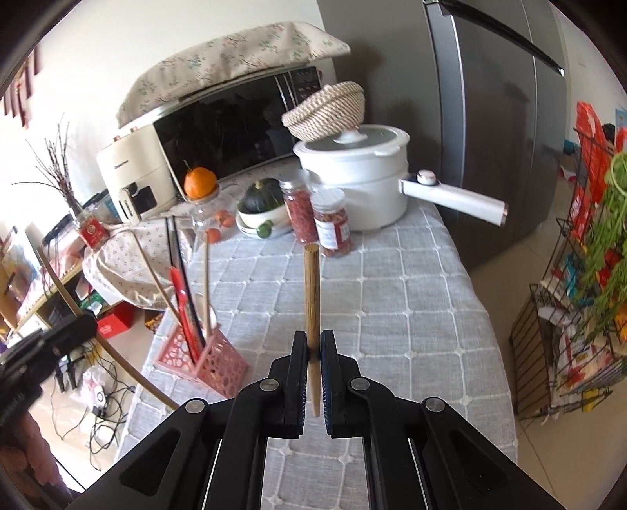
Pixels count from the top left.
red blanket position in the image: Not in view
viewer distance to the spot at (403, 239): 45 centimeters
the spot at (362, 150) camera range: 35 centimeters
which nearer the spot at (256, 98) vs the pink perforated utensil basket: The pink perforated utensil basket
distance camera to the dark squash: 50 centimeters
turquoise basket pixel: No turquoise basket in view
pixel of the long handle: (460, 200)
